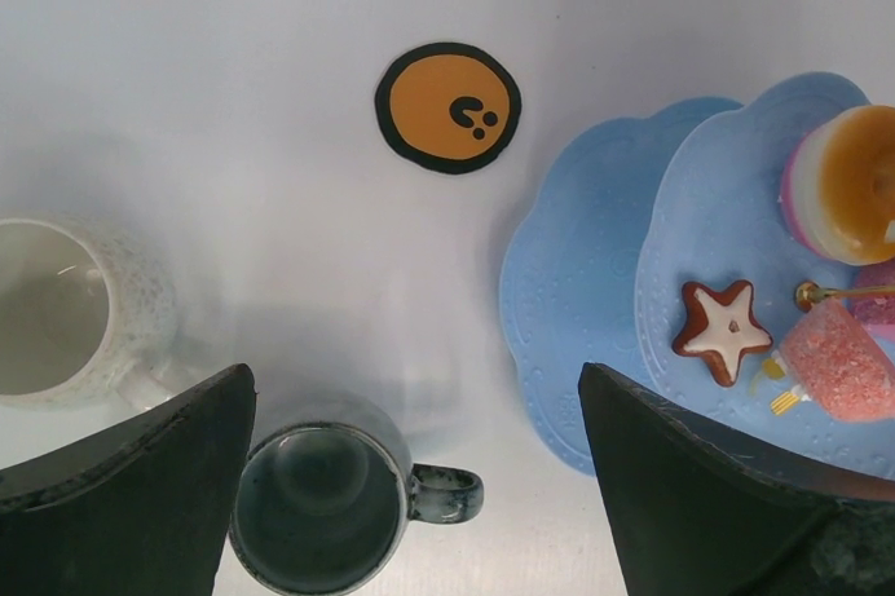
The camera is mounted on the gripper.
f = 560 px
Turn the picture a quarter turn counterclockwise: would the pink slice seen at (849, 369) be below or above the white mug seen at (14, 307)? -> above
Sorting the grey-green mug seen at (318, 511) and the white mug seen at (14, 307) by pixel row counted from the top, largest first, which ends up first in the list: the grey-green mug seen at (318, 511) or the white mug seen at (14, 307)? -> the grey-green mug
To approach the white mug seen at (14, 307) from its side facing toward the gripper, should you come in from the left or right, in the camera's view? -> right
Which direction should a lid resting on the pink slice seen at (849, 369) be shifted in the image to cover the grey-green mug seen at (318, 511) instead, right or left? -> left
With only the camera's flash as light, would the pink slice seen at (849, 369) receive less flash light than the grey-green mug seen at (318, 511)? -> no
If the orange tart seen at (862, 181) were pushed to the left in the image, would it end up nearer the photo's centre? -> yes
